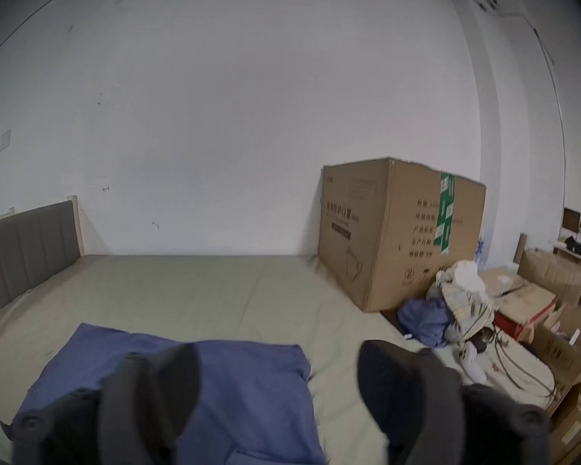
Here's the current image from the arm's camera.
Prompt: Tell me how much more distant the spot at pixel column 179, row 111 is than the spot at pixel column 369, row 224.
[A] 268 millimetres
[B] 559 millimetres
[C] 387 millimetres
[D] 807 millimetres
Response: [A] 268 millimetres

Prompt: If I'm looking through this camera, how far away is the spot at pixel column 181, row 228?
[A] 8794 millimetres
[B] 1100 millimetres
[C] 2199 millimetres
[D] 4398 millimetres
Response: [B] 1100 millimetres

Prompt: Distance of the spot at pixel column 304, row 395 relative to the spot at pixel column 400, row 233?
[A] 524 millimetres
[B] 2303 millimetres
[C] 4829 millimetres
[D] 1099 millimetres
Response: [A] 524 millimetres

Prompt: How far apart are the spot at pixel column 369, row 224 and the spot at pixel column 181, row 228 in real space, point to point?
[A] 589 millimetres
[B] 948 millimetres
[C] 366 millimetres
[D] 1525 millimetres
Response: [B] 948 millimetres

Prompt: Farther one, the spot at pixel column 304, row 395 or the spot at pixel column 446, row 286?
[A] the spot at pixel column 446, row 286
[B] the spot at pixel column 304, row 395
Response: [A] the spot at pixel column 446, row 286

